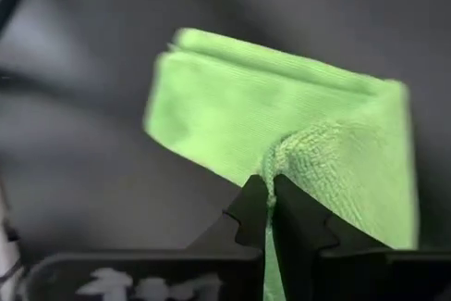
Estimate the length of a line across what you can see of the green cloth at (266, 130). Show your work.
Actual span: about 21.9 cm
Edge pixels: (150, 100), (412, 169)
Span in pixels = sqrt((412 - 150)^2 + (169 - 100)^2) = 271 px
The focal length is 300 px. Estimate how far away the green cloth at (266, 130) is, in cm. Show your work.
Distance from the camera = focal length * actual span / span in pixels = 300 * 21.9 / 271 = 24.2 cm
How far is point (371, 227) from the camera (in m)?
0.157
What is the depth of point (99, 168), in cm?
32.1
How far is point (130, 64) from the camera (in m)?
0.310
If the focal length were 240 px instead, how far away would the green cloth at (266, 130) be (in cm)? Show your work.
Distance from the camera = focal length * actual span / span in pixels = 240 * 21.9 / 271 = 19.4 cm
